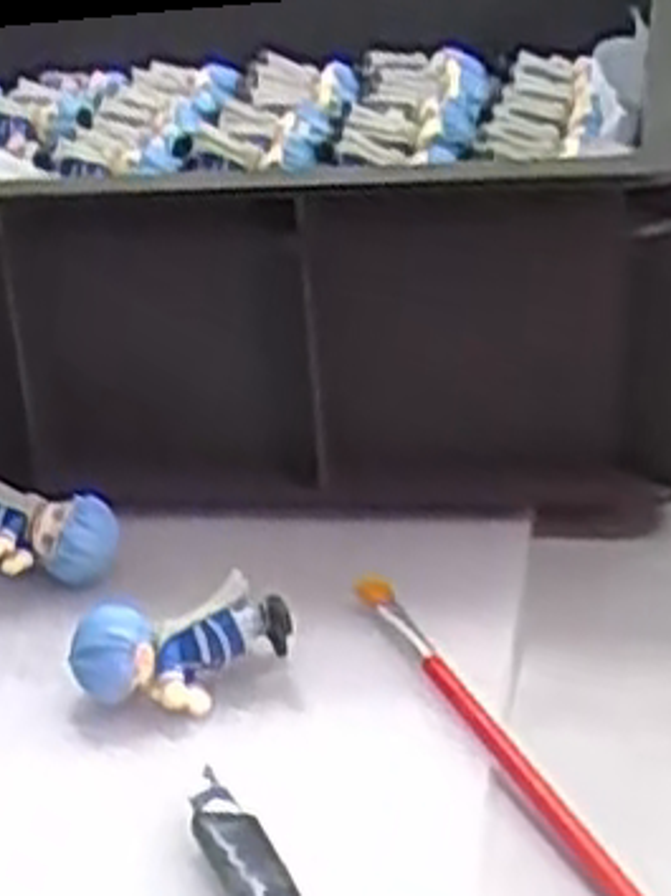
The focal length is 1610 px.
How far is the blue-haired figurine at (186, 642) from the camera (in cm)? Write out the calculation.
Opposite edges: (74, 682), (294, 624)
Physical size: about 6.4 cm
Size in pixels = sqrt((294 - 74)^2 + (682 - 624)^2) = 228 px
Distance from the camera = focal length * physical size / size in pixels = 1610 * 6.4 / 228 = 45.2 cm
